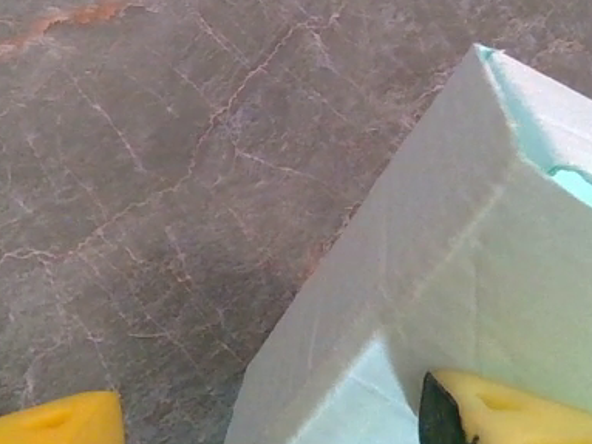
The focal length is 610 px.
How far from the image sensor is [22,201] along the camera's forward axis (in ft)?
0.469

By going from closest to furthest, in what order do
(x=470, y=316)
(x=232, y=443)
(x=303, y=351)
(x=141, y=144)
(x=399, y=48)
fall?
1. (x=470, y=316)
2. (x=303, y=351)
3. (x=232, y=443)
4. (x=141, y=144)
5. (x=399, y=48)

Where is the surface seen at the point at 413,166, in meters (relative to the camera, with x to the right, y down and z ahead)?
(0.021, -0.010, 0.111)

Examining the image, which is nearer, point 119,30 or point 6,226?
point 6,226

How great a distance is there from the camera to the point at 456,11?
0.805 ft

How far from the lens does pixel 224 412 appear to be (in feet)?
0.521

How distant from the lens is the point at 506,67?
0.329 ft

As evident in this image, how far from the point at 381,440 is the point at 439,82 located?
157 mm

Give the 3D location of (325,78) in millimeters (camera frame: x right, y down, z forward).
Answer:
(10, -48, 201)

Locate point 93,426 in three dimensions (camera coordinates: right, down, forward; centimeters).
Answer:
(-2.7, 2.7, 8.2)

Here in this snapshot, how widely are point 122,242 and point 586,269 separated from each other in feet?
0.359

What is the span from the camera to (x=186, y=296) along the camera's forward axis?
16.0 cm

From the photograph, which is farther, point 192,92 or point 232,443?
point 192,92

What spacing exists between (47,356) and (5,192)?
40 mm

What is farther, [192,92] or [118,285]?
[192,92]

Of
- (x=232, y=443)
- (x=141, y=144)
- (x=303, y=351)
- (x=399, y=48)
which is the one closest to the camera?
(x=303, y=351)

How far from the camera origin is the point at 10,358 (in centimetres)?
13.5

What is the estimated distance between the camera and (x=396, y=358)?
0.312 ft

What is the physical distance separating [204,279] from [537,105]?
0.100 metres

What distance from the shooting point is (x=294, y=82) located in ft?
0.636

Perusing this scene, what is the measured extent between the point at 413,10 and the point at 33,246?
16.5 cm

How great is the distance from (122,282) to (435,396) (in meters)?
0.090

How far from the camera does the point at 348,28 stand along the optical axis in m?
0.212
